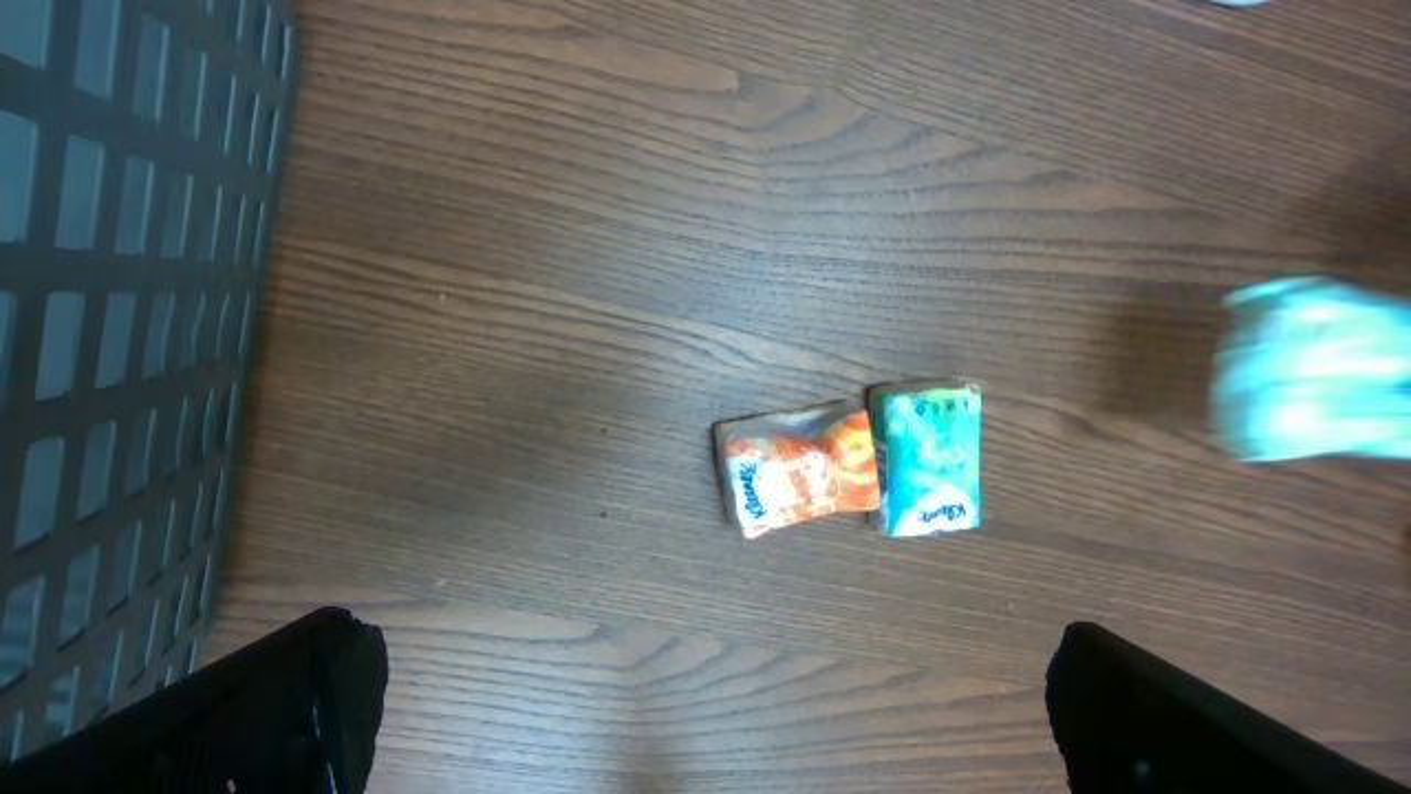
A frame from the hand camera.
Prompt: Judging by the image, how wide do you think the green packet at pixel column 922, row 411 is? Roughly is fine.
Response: 0.05 metres

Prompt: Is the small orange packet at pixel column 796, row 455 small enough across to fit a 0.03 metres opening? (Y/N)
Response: N

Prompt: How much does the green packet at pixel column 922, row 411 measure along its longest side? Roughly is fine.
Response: 0.08 metres

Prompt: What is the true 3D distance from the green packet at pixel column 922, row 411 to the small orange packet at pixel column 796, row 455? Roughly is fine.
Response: 0.07 metres

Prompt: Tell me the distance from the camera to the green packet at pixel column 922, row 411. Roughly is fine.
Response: 0.35 metres

